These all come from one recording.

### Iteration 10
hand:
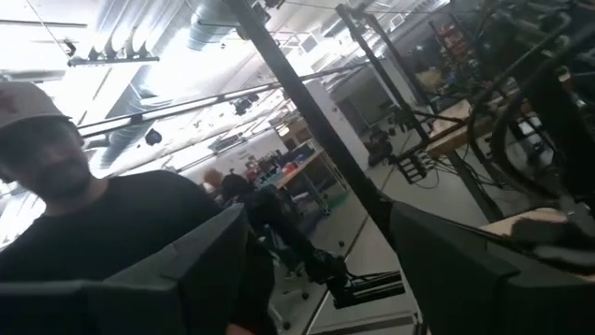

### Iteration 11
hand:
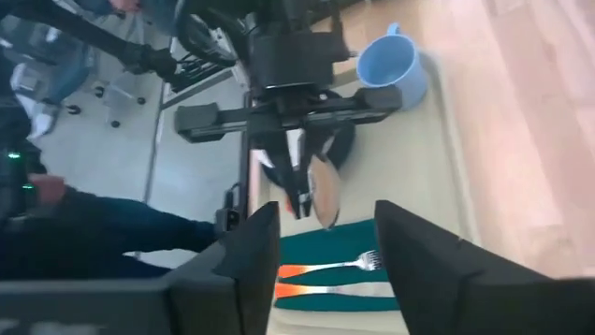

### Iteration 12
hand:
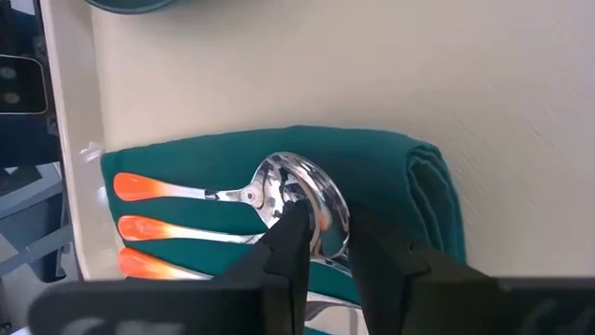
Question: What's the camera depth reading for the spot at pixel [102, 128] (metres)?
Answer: approx. 0.22 m

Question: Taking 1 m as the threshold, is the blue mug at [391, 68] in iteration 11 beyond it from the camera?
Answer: no

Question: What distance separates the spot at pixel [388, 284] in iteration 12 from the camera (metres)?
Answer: approx. 0.07 m

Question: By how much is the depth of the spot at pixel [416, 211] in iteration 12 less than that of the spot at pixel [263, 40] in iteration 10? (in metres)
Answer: 0.56 m

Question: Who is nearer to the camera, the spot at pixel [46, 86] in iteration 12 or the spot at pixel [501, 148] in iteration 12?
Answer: the spot at pixel [501, 148] in iteration 12

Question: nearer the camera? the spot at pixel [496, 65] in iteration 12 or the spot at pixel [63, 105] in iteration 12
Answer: the spot at pixel [496, 65] in iteration 12

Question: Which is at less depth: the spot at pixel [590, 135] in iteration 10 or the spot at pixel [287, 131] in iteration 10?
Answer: the spot at pixel [590, 135] in iteration 10

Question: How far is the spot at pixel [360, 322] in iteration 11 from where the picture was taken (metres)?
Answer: approx. 0.42 m

